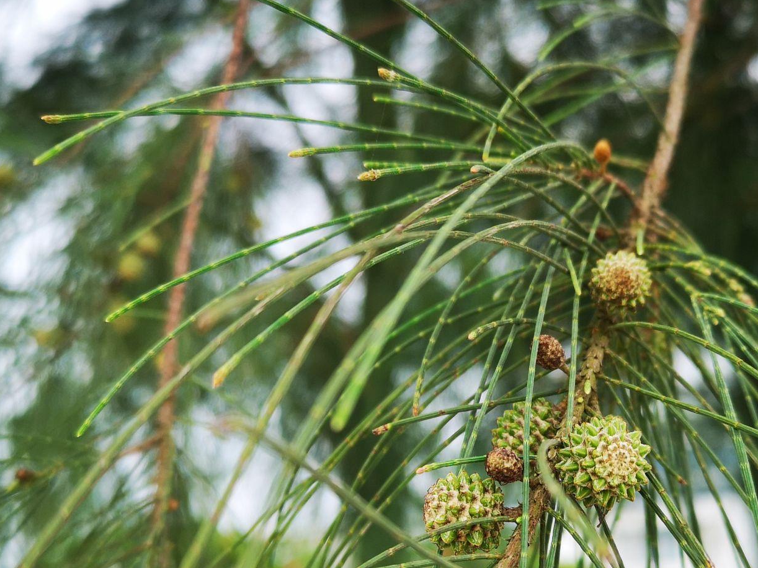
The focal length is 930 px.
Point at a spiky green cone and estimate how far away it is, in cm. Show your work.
Pixel: (603, 462)
Endpoints: (564, 485), (641, 439)
Apparent size = sqrt((641 - 564)^2 + (485 - 439)^2) = 90 px
Physical size ≈ 1.4 cm
Depth = focal length * physical size / apparent size = 930 * 1.4 / 90 = 14.5 cm
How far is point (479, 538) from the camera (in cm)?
15.0
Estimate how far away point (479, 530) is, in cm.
15.0
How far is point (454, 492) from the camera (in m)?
0.149
